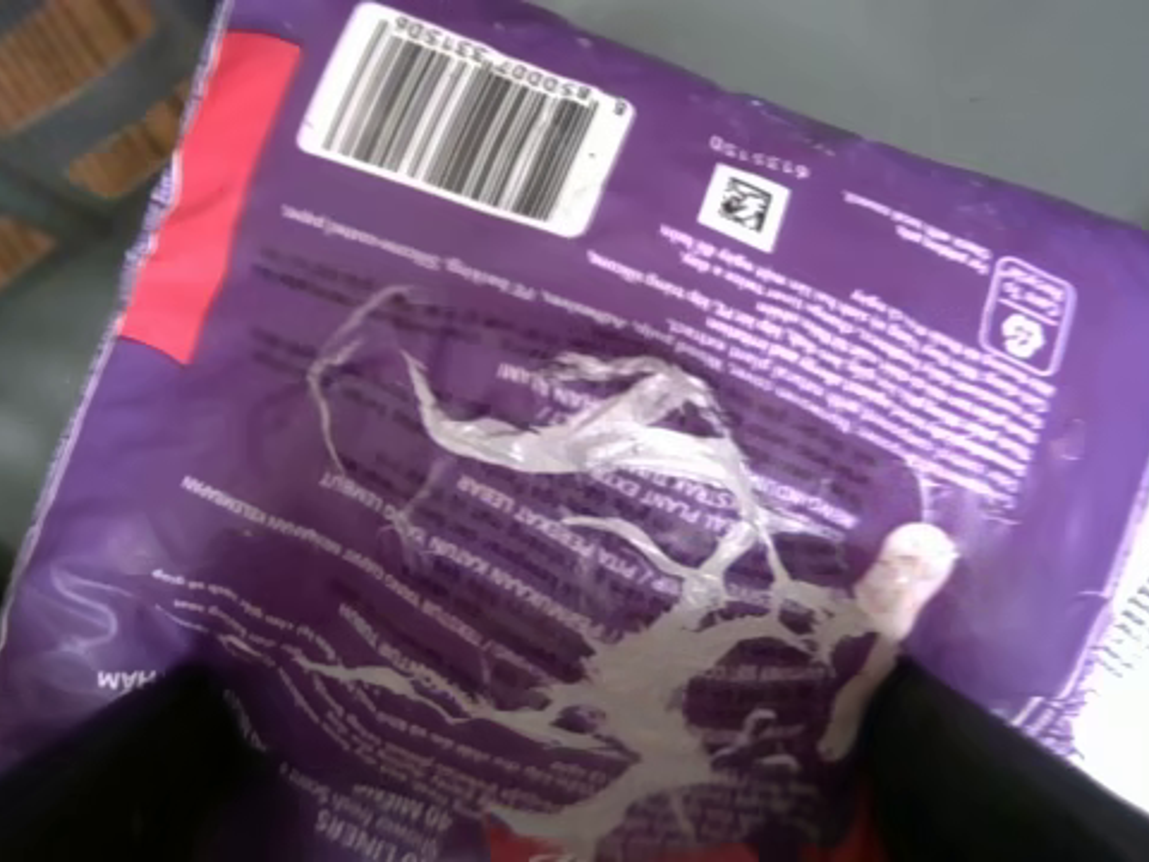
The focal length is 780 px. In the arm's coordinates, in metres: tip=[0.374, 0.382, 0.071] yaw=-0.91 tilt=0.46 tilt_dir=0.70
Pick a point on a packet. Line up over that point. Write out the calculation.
Packet: at (520, 398)
Going straight down, the gripper lands at: (524, 709)
Gap right in the picture ≈ 0.000 m
Gap up in the picture ≈ 0.037 m
Picture right, in the arm's axes = (cos(yaw), sin(yaw)) = (cos(-0.91), sin(-0.91)) = (0.614, -0.790)
Picture up, in the arm's axes = (-sin(yaw), cos(yaw)) = (0.790, 0.614)
Move = gap right × picture right + gap up × picture up = 0.000 × (0.614, -0.790) + 0.037 × (0.790, 0.614) = (0.029, 0.023) m
Target = tip + move = (0.374, 0.382) + (0.029, 0.023) = (0.403, 0.405) m
Distance to move = √(0.029² + 0.023²) = 0.037 m
Lined up to begin with (within 0.02 m)? 0.037 ≥ 0.02, so no
